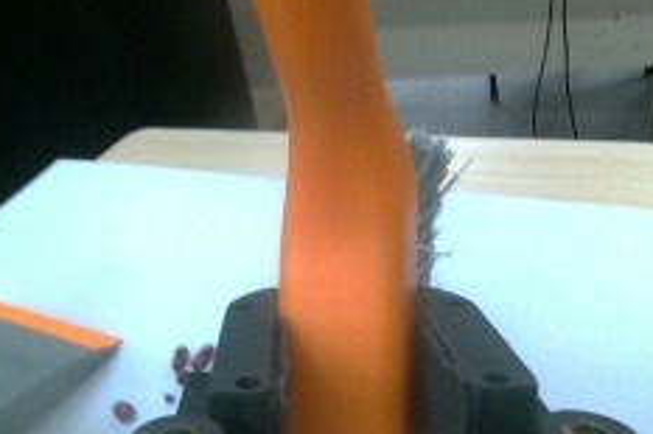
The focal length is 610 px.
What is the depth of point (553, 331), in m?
0.281
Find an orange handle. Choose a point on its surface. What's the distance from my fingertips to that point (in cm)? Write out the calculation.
Where the fingertips would meet: pixel (338, 336), depth ≈ 11.2 cm
Orange handle: pixel (346, 275), depth ≈ 8.9 cm
Forward = object depth − fingertip depth = 8.9 − 11.2 = -2.3 cm
Right of the fingertips ≈ -0.1 cm
Down from the fingertips ≈ -1.0 cm
Total distance = √(forward² + right² + down²) = √((-2.3)² + (-0.1)² + (-1.0)²) = 2.5 cm
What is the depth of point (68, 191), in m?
0.536
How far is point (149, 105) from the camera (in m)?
1.359
